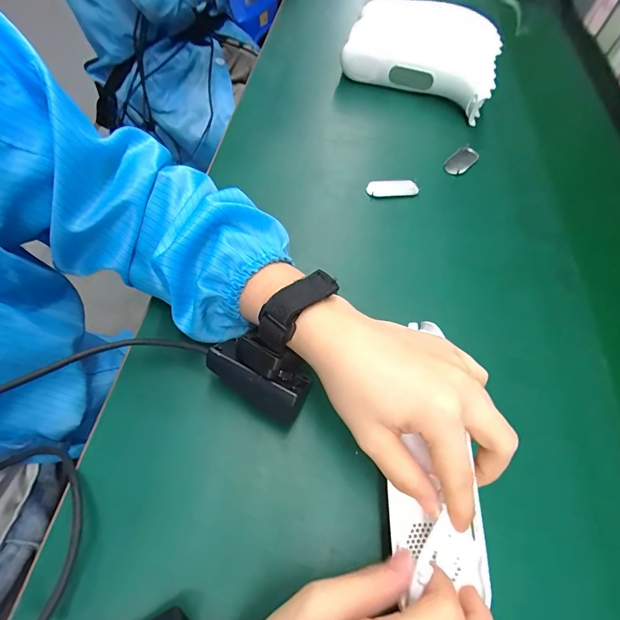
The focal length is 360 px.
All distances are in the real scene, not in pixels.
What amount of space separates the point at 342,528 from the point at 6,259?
0.28m

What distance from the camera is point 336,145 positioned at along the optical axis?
44.9cm

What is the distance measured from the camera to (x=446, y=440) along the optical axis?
0.18 m

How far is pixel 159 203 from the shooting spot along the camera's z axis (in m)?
0.27

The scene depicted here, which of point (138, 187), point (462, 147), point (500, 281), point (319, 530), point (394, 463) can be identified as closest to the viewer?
point (394, 463)

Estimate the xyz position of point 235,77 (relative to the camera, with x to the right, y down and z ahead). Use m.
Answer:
(-0.171, -0.531, 0.845)

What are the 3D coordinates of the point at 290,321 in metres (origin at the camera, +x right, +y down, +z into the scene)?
(-0.012, 0.008, 0.218)

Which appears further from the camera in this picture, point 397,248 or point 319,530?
point 397,248

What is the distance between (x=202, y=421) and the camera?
0.26 metres

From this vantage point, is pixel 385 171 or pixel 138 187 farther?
pixel 385 171

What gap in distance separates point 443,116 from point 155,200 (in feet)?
1.37

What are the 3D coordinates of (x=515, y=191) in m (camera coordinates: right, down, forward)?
(0.238, -0.136, 0.426)

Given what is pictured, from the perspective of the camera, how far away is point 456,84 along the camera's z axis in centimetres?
48.6

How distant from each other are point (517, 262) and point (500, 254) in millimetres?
19

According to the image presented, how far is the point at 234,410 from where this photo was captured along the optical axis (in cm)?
26.1

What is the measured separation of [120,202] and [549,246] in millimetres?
409

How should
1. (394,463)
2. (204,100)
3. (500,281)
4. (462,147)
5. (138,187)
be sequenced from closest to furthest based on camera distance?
(394,463)
(138,187)
(500,281)
(462,147)
(204,100)

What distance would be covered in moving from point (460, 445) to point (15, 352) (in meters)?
0.27

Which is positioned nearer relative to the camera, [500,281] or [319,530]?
[319,530]

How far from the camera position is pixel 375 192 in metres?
0.41

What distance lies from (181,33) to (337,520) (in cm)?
92.8

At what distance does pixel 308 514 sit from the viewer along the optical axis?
230mm

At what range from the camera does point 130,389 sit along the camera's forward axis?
0.852 feet
